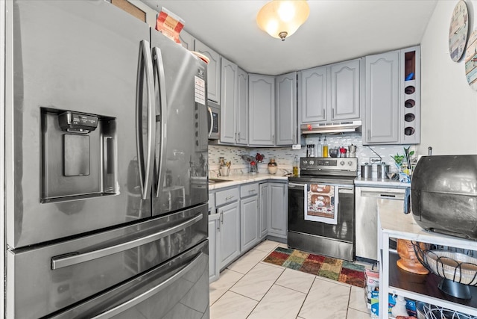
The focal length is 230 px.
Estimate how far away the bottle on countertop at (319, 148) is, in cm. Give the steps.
Opposite edges: (319, 136), (318, 157)
Real size ≈ 30.4 cm
Size in the image = √((319 − 318)² + (157 − 136)²) = 21 px
Distance from the camera = focal length × real size ÷ size in the image = 230 × 30.4 ÷ 21 = 333.0 cm
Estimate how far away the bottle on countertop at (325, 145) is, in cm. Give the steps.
Opposite edges: (325, 136), (325, 157)
Real size ≈ 31.4 cm
Size in the image = 157 − 136 = 21 px
Distance from the camera = focal length × real size ÷ size in the image = 230 × 31.4 ÷ 21 = 343.9 cm
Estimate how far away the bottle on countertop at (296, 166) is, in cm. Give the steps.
Opposite edges: (296, 155), (295, 176)
Real size ≈ 33.4 cm
Size in the image = √((296 − 295)² + (176 − 155)²) = 21 px
Distance from the camera = focal length × real size ÷ size in the image = 230 × 33.4 ÷ 21 = 365.8 cm
